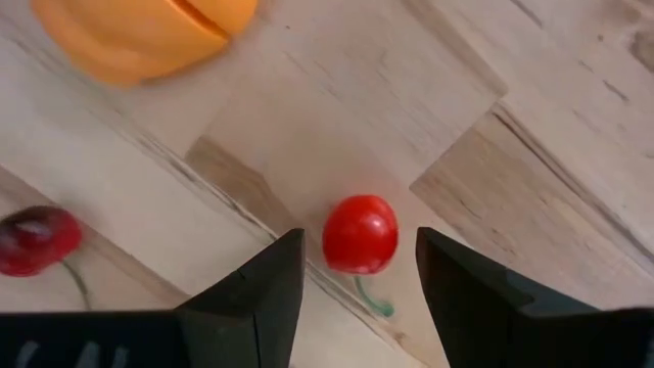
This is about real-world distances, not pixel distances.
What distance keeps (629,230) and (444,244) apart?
7.9 cm

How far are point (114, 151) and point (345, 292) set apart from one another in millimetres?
94

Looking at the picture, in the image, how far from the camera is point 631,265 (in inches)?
4.72

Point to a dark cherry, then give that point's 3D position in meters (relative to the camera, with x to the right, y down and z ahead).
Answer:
[37, 240], at (-0.091, 0.017, 0.101)

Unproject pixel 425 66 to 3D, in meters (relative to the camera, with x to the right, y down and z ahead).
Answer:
(0.028, -0.036, 0.100)

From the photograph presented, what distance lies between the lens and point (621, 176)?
110 mm

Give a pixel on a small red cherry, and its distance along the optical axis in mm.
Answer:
(360, 234), 100 mm

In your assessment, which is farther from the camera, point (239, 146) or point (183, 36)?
point (239, 146)

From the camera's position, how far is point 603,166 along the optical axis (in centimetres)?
10.9

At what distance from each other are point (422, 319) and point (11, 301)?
15.9cm

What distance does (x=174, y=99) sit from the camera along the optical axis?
104 mm

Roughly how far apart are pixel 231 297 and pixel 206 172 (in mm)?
60

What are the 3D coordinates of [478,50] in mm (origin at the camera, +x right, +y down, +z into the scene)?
(43, -40, 99)

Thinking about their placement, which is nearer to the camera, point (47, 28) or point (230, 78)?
point (47, 28)

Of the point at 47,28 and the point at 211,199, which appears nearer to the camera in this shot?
the point at 47,28

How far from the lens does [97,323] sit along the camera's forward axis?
0.04 meters

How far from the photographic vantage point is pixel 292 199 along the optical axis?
113mm

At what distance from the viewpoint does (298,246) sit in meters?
0.09

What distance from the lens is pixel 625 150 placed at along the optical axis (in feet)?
0.35
